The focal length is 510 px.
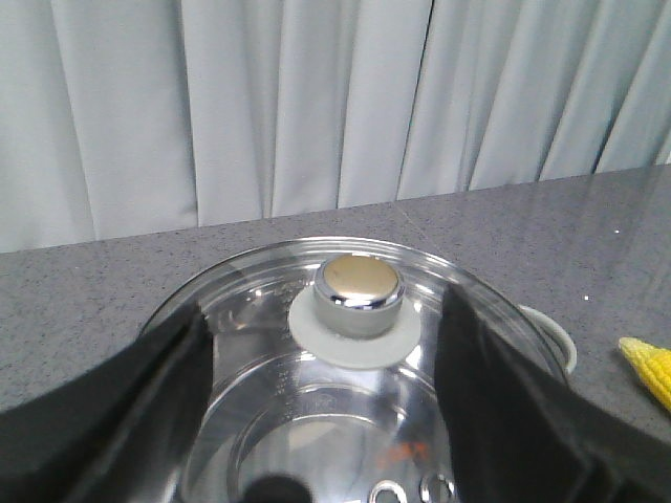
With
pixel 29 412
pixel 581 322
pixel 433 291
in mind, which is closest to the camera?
pixel 29 412

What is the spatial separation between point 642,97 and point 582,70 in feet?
0.522

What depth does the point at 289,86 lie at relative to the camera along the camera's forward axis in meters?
0.584

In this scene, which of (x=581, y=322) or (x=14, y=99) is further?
(x=581, y=322)

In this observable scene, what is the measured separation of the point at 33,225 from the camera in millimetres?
565

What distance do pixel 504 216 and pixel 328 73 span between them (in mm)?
322

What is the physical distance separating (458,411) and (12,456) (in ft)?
0.247

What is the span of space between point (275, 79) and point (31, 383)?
0.381m

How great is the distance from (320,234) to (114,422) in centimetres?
58.1

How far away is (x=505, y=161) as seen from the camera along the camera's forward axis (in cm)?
79.4

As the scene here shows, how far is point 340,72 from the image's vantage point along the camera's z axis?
0.615 metres

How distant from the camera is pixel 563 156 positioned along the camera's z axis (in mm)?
836

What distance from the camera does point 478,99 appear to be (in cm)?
71.4

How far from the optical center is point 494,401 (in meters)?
0.090

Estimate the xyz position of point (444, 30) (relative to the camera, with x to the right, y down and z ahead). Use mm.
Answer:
(130, -239, 626)

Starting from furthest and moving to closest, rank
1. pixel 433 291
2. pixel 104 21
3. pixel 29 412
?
pixel 104 21 → pixel 433 291 → pixel 29 412

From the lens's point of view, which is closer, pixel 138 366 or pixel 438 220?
pixel 138 366

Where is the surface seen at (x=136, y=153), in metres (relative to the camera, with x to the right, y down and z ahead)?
(-0.217, -0.081, 0.562)

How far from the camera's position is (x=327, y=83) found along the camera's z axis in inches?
24.10

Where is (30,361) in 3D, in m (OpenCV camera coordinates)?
(-0.260, 0.113, 0.442)

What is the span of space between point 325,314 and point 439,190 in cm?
55.7

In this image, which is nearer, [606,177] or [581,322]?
[581,322]

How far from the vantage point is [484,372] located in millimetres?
95
